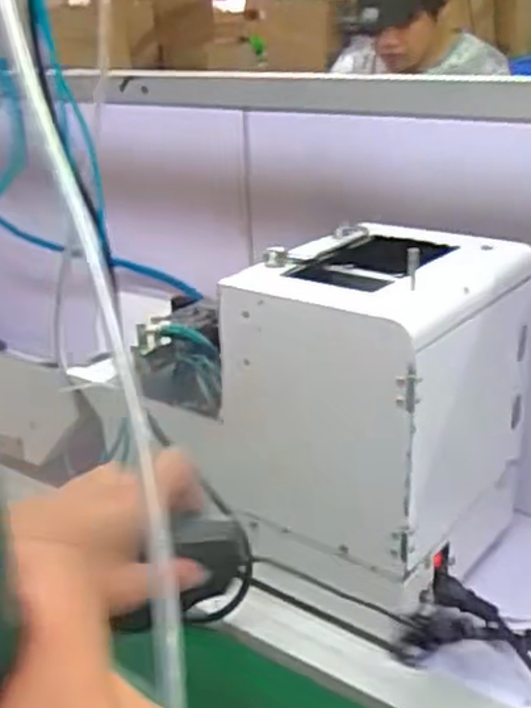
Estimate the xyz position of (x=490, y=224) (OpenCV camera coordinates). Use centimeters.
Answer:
(21.2, -12.2, 80.2)

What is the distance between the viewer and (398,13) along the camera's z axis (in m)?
1.953

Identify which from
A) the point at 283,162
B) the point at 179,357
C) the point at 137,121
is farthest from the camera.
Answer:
the point at 137,121

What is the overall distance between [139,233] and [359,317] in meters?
0.545

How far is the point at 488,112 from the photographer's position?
29.05 inches

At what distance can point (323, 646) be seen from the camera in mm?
678

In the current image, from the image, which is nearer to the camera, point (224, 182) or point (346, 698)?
point (346, 698)

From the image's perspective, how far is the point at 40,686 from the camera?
173 millimetres

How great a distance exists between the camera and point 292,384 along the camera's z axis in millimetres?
645

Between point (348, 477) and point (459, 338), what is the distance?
130 mm

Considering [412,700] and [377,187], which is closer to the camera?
[412,700]

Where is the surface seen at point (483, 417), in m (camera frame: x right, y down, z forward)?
(0.179, 0.052, 0.703)

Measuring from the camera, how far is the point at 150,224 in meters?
1.050

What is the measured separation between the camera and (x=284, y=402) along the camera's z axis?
0.658m

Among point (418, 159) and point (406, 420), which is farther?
point (418, 159)

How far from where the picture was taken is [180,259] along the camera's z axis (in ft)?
3.433

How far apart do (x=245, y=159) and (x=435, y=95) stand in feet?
0.793

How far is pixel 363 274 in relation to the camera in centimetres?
68.9

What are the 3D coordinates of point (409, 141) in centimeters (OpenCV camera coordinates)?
(13.7, -20.2, 80.5)

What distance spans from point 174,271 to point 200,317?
237 mm

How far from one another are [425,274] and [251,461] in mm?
207

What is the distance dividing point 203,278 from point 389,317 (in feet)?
1.634

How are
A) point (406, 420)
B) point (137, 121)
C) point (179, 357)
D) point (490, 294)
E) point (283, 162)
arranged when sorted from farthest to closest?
point (137, 121) → point (283, 162) → point (179, 357) → point (490, 294) → point (406, 420)
